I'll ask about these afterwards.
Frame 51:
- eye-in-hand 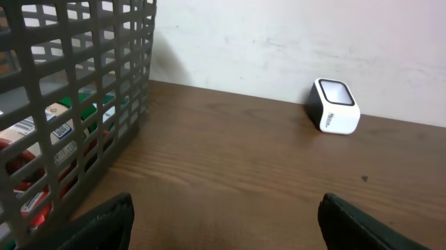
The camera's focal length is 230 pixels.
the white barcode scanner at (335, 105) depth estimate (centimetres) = 48
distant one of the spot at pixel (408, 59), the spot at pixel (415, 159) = spot at pixel (408, 59)
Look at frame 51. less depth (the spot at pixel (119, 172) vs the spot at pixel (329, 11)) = spot at pixel (119, 172)
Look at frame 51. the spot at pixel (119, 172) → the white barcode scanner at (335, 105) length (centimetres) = 43
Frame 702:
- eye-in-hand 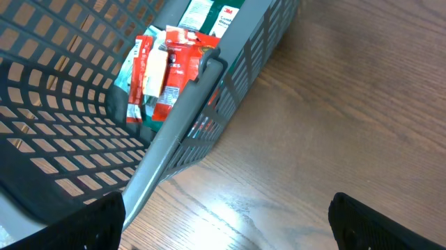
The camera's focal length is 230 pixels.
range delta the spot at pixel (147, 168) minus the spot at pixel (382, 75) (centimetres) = -23
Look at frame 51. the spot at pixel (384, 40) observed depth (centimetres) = 53
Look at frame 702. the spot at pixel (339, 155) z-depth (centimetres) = 38
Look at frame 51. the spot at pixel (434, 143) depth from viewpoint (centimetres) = 54
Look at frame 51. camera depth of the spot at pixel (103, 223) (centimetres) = 8
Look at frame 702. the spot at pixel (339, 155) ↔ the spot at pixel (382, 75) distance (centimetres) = 16
